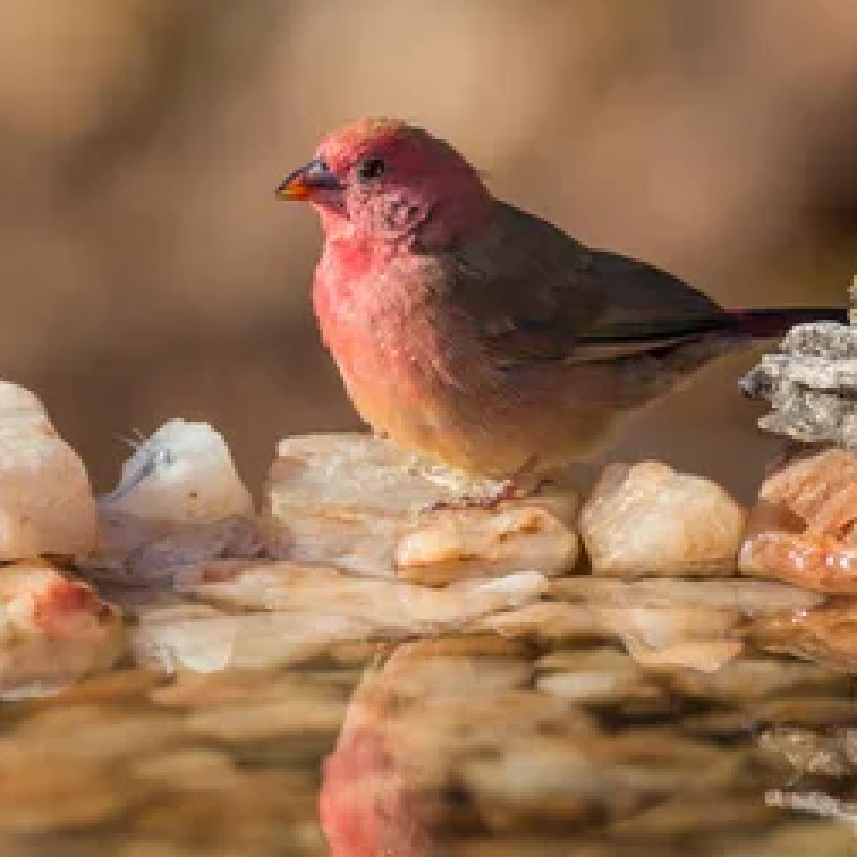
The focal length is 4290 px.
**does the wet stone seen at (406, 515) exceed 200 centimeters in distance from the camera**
no

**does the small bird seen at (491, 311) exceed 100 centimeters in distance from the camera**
no

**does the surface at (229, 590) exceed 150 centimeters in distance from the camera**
no

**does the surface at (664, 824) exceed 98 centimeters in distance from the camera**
no

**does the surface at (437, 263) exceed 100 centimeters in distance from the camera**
no

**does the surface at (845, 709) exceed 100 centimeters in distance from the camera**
no

